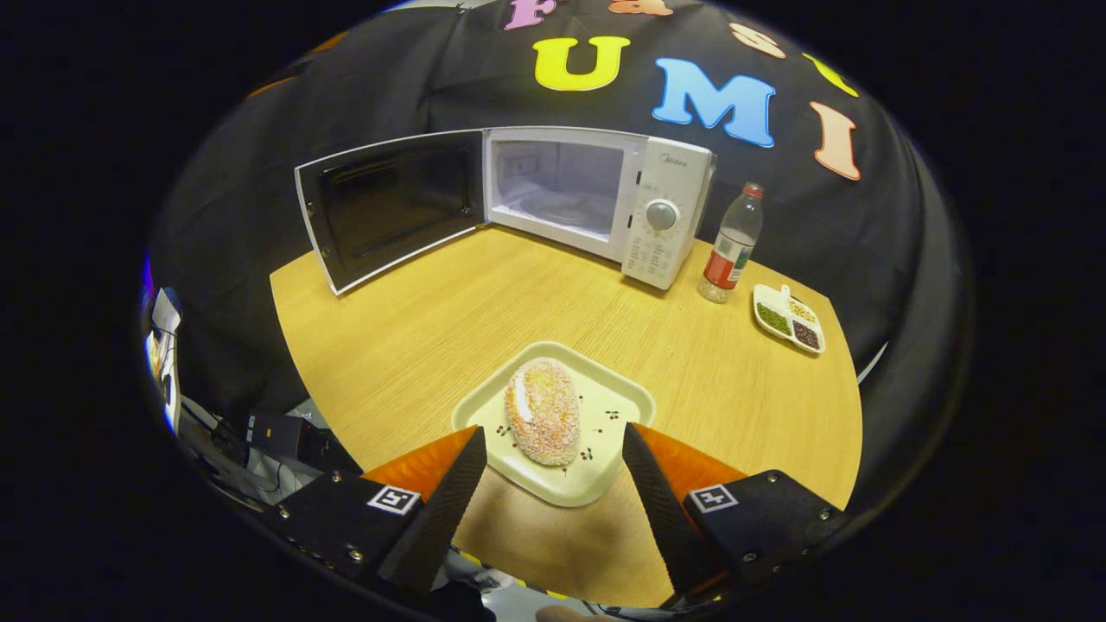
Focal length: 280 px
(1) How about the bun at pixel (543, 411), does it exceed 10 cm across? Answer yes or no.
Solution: No
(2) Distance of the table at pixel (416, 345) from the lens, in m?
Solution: Roughly 0.287 m.
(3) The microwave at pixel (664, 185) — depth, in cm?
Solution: Somewhere near 28.6 cm.
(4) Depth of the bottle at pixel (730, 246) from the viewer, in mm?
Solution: 338 mm from the camera.
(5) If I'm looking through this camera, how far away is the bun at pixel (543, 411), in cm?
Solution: Its depth is about 19.5 cm.
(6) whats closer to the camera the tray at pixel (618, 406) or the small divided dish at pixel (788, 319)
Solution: Should be the tray.
